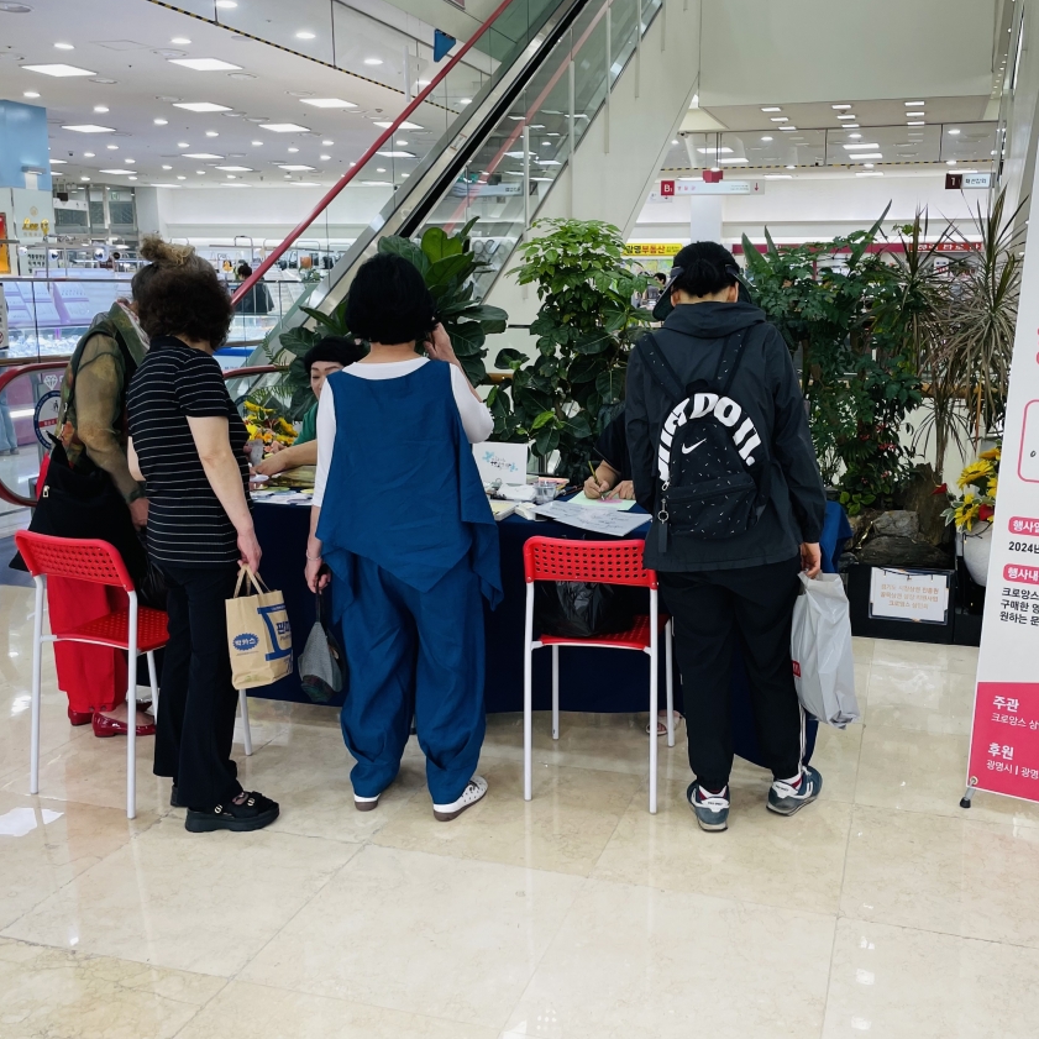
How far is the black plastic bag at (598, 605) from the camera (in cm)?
307.6
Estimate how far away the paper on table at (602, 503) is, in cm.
332.8
